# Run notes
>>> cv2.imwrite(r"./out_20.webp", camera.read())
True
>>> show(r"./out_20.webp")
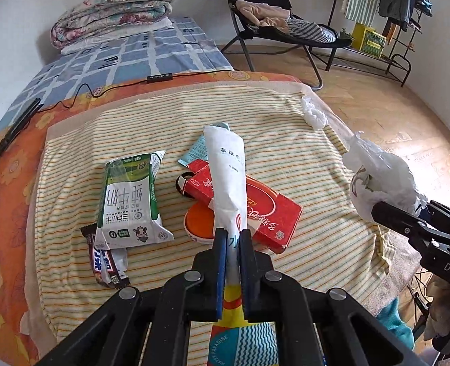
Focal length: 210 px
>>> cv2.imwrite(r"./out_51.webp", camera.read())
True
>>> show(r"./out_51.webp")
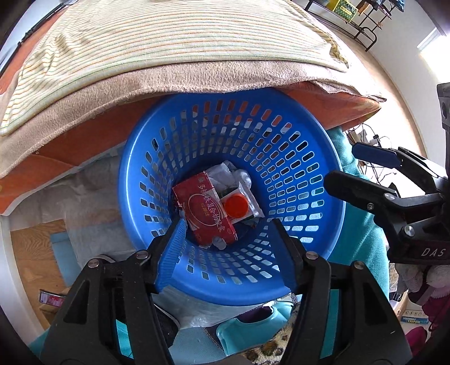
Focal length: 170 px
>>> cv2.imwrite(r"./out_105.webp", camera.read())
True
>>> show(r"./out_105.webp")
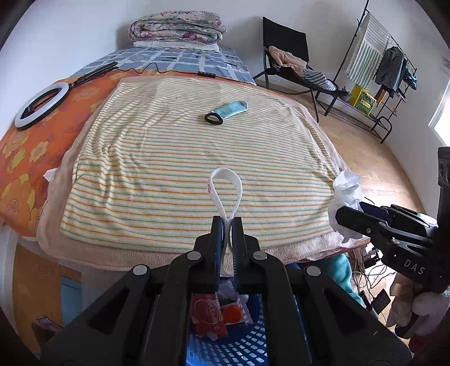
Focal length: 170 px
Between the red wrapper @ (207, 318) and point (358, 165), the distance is 1.419 meters.
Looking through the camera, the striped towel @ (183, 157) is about 0.264 meters away.
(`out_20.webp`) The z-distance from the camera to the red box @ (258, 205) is 0.235 meters.
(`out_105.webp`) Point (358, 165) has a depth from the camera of 1.087 meters.
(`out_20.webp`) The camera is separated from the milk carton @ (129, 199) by 0.224 meters.
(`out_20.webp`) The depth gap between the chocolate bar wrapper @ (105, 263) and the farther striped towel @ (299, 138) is 0.158 meters.
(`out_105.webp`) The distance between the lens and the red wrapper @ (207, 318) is 0.303 meters.
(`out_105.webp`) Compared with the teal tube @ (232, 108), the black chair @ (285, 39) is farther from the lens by 0.819 meters.
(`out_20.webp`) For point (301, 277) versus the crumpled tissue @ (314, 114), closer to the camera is point (301, 277).
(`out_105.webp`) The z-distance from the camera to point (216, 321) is 0.297 meters.
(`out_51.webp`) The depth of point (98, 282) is 0.049 meters.
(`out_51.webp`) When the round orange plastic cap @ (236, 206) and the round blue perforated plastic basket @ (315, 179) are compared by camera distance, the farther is the round orange plastic cap.
